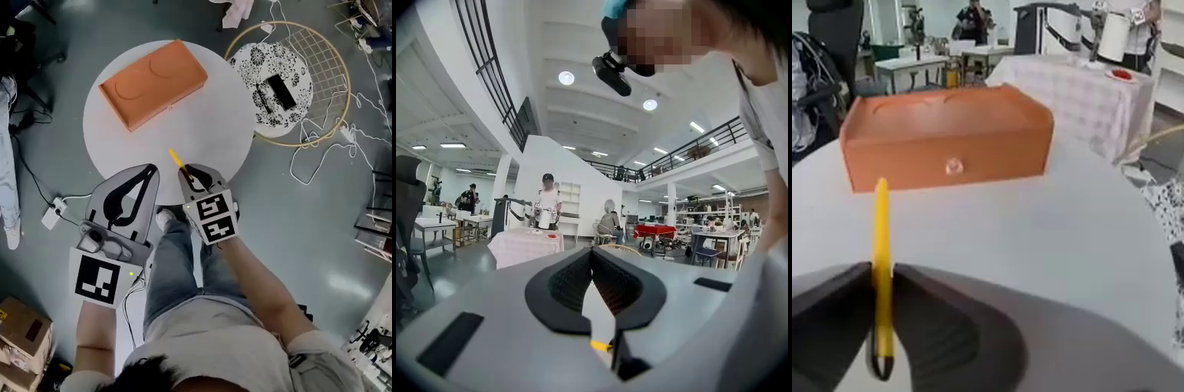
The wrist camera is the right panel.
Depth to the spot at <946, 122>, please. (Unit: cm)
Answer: Along the camera's viewing axis, the spot at <946, 122> is 25.0 centimetres out.
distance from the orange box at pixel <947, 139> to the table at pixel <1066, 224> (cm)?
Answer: The direct distance between the orange box at pixel <947, 139> and the table at pixel <1066, 224> works out to 15.0 centimetres.
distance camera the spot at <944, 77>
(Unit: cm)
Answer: The estimated depth of the spot at <944, 77> from the camera is 221.1 centimetres.
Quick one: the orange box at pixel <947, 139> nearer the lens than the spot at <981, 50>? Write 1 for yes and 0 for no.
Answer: 1
